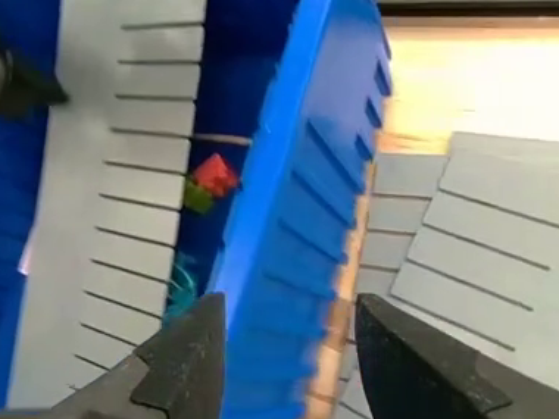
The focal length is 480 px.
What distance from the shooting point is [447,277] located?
1.245ft

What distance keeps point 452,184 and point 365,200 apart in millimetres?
71

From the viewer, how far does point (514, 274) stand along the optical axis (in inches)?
14.31

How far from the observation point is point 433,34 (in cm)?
44.9

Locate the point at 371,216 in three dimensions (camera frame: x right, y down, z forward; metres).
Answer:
(0.078, 0.007, 0.415)

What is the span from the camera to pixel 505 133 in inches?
15.76

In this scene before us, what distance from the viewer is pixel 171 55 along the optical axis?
37.5 cm

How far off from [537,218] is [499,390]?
1.142 ft

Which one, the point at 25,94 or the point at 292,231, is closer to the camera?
the point at 292,231

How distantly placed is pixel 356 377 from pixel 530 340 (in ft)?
0.421

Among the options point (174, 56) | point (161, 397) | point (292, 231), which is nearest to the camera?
point (161, 397)

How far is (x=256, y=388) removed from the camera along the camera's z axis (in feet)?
0.859

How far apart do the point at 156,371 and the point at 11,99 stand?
15.63 inches

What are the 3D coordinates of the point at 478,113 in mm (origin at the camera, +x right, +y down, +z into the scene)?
(166, -80, 413)

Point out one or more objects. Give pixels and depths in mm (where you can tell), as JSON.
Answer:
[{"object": "green block", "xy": [202, 196], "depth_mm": 419}, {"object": "panel", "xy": [122, 140]}]

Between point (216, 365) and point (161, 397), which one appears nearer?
point (161, 397)

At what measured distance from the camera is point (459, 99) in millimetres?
423

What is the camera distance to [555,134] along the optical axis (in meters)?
0.386
